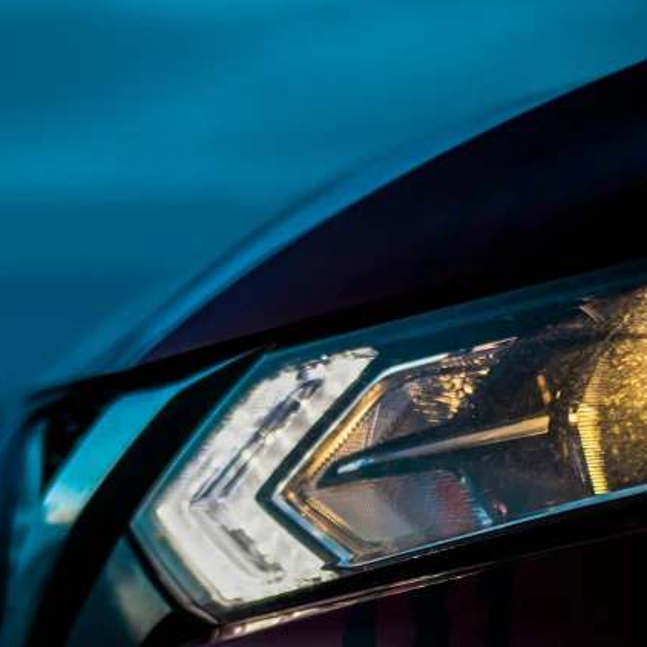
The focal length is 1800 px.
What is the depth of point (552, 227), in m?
0.972
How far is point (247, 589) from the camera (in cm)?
99.7
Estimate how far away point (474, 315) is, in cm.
98.6
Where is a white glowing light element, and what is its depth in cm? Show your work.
Pixel: (236, 480)
Opposite edges: (206, 584), (310, 361)
Size in pixels = √((310 − 206)² + (584 − 361)²) = 246 px
True size ≈ 14.0 cm
Distance from the camera = focal length × true size ÷ size in pixels = 1800 × 14.0 ÷ 246 = 102.4 cm
